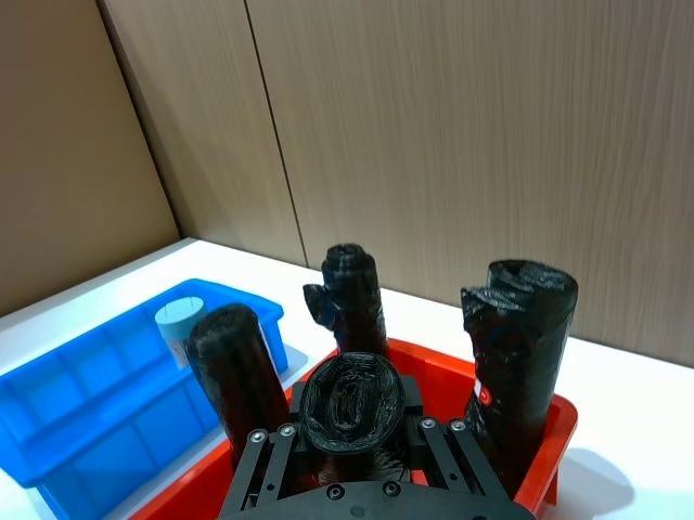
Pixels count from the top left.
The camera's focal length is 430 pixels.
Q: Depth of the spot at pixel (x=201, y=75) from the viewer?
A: 65.5 centimetres
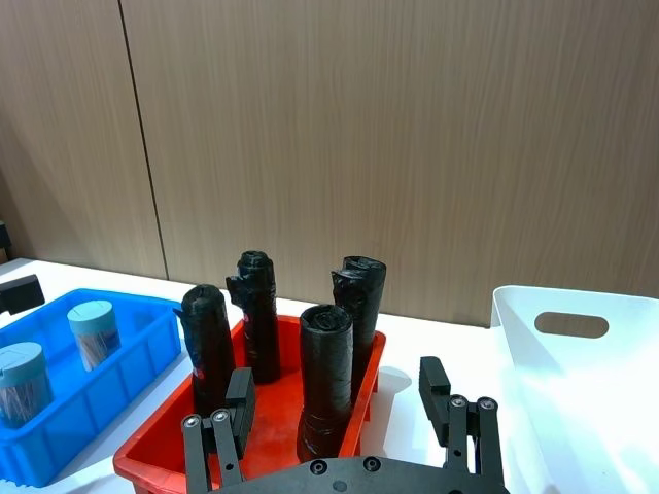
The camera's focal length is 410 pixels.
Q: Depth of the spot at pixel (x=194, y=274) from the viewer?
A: 74.1 centimetres
